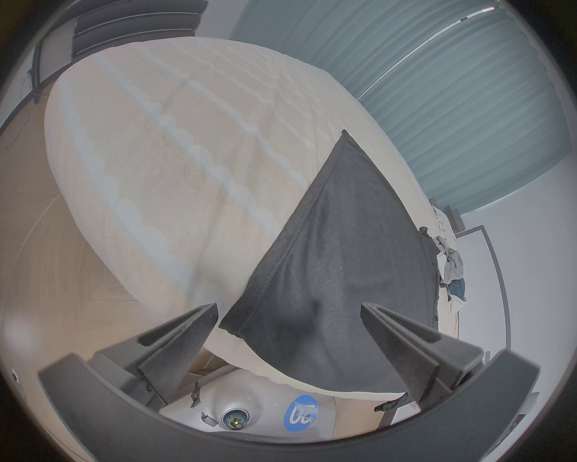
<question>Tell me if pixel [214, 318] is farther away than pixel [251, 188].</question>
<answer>No.</answer>
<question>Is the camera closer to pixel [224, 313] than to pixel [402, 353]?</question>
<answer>No.</answer>
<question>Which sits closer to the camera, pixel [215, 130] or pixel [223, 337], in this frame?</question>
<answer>Pixel [223, 337].</answer>
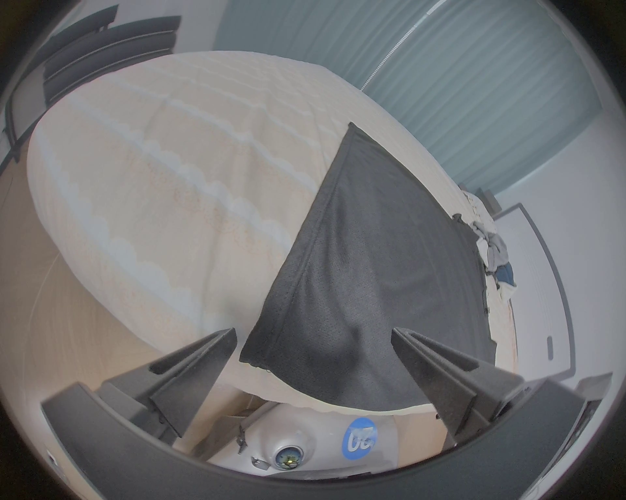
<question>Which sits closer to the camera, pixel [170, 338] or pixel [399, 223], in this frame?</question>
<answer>Pixel [170, 338].</answer>
